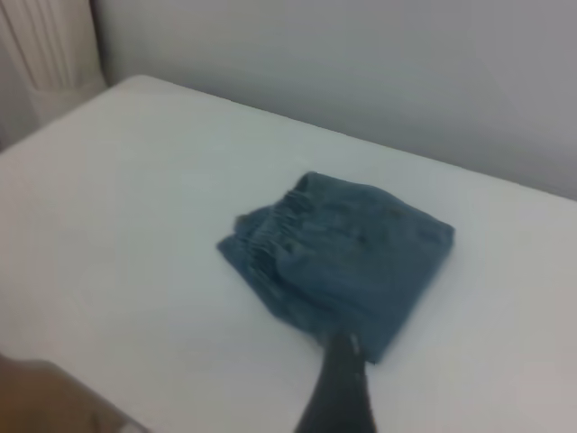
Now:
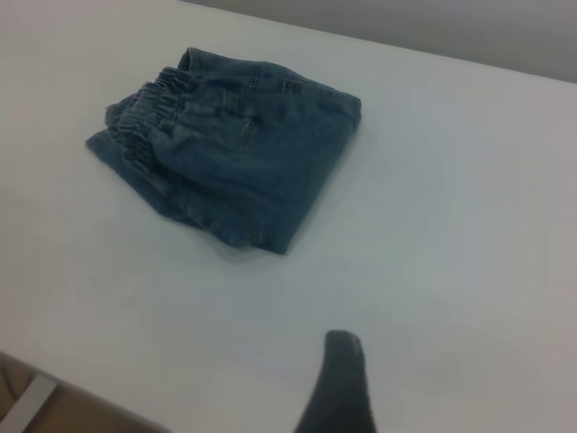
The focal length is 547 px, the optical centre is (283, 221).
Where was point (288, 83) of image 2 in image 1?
[392, 210]
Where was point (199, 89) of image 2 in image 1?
[316, 211]
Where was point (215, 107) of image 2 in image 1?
[328, 227]
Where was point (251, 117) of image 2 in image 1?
[357, 237]
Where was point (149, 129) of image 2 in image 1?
[275, 247]
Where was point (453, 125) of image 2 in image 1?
[542, 258]
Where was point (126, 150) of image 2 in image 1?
[253, 260]
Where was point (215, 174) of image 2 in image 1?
[324, 289]
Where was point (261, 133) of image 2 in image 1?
[364, 253]
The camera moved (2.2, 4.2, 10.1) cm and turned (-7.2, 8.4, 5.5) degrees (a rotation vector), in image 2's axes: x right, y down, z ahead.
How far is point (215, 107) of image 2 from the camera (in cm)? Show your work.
Match in image 1: (328, 227)
Lens distortion: small
Corrected for the turn = (328, 227) rotated by (7.2, -8.4, -5.5) degrees = (245, 157)
Parallax in y = 157 − 107 = 50 px
Pixels from centre = 157 − 221 = -64 px
Depth = (focal length × move down − pixels from centre × move ahead) / parallax = (547 × 4.2 − (-64) × 10.1) / 50 = (2297.4 − (-646.4)) / 50 = 2943.8 / 50 = 58.9 cm
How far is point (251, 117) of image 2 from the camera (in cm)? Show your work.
Match in image 1: (357, 237)
Lens distortion: small
Corrected for the turn = (357, 237) rotated by (7.2, -8.4, -5.5) degrees = (274, 165)
Parallax in y = 165 − 117 = 48 px
Pixels from centre = 165 − 221 = -56 px
Depth = (focal length × move down − pixels from centre × move ahead) / parallax = (547 × 4.2 − (-56) × 10.1) / 48 = (2297.4 − (-565.6)) / 48 = 2863 / 48 = 59.6 cm
